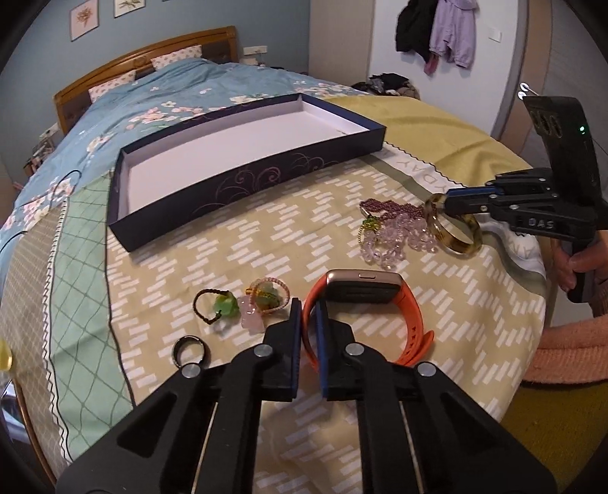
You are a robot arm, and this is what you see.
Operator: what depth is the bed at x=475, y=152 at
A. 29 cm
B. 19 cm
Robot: A
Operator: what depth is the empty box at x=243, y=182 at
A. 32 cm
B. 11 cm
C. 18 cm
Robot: C
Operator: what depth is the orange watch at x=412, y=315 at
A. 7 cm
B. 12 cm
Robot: B
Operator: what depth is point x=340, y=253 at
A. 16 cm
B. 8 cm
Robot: A
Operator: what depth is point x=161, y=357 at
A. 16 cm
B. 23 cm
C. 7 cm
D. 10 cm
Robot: D
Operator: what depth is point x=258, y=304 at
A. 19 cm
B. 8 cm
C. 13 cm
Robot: C
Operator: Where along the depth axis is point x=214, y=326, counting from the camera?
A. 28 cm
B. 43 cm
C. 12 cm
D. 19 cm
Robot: C
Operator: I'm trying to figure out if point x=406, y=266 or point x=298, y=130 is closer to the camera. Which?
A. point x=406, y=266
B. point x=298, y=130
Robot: A
